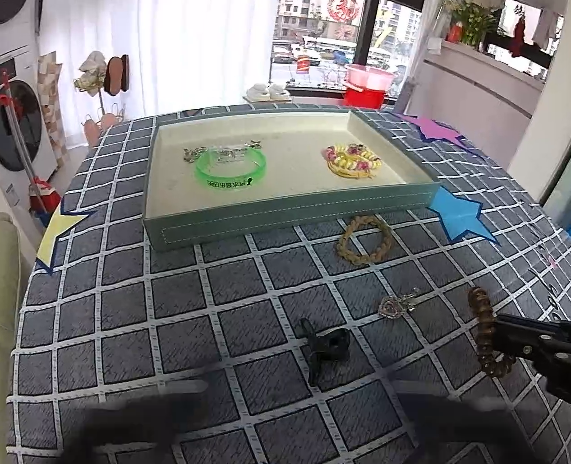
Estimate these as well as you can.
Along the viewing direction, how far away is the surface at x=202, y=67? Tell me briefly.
150.7 centimeters.
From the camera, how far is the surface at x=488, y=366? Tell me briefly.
Somewhere near 11.8 centimeters.
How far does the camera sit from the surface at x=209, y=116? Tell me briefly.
Close to 34.5 centimeters.
